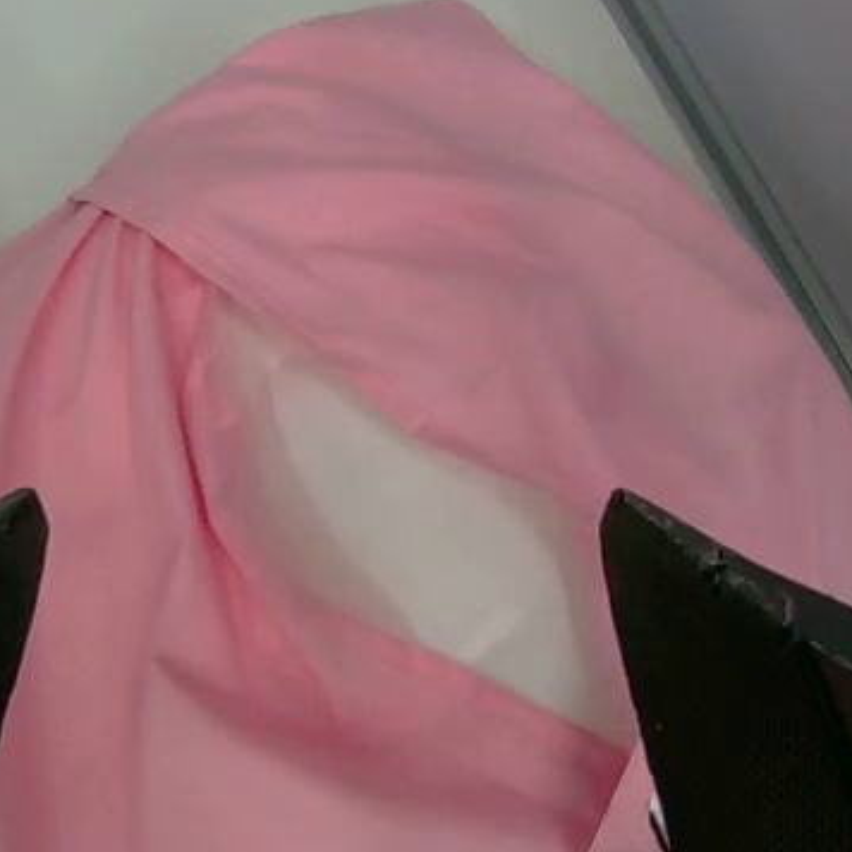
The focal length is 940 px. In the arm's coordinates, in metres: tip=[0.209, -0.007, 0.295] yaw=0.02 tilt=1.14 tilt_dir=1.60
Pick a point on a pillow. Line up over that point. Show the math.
Pillow: pixel (391, 518)
Where the gripper would land: (334, 578)
Error right in the picture ~ 0.020 m
Error up in the picture ~ 0.021 m
Picture right, in the arm's axes = (cos(yaw), sin(yaw)) = (cos(0.02), sin(0.02)) = (1.000, 0.020)
Picture up, in the arm's axes = (-sin(yaw), cos(yaw)) = (-0.020, 1.000)
Move = error right * picture right + error up * picture up = 0.020 * (1.000, 0.020) + 0.021 * (-0.020, 1.000) = (0.020, 0.021) m
New position = tip + move = (0.209, -0.007) + (0.020, 0.021) = (0.229, 0.014) m
Length of the move = sqrt(0.020**2 + 0.021**2) = 0.029 m
Lined up before the move (within 0.02 m)? 0.029 >= 0.02, so no
